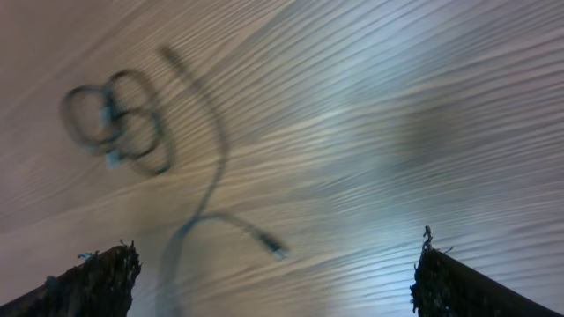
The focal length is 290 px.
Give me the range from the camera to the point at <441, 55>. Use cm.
25.8 cm.

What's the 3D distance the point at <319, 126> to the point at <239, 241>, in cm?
20.0 cm.

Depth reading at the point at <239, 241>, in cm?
39.8 cm.

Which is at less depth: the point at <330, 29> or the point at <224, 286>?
The point at <330, 29>.

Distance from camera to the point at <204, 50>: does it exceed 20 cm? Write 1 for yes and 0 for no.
1

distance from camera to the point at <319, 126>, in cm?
31.5 cm.

